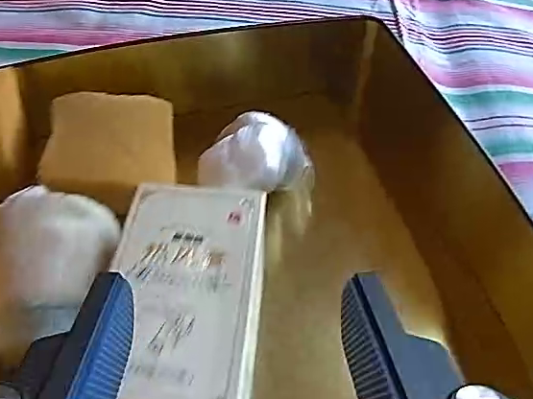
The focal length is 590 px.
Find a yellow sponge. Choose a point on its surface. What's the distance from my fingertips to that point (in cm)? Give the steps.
Where the fingertips would meet: at (234, 282), depth: about 13.1 cm
Yellow sponge: at (107, 146), depth: about 26.6 cm
Forward = object depth - fingertip depth = 26.6 - 13.1 = 13.5 cm
Right of the fingertips: about -5.9 cm
Down from the fingertips: about -2.7 cm
Distance = sqrt(forward^2 + right^2 + down^2) = sqrt(13.5^2 + (-5.9)^2 + (-2.7)^2) = 15.0 cm
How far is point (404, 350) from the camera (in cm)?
8.8
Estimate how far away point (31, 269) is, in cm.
20.7
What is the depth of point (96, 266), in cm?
21.2
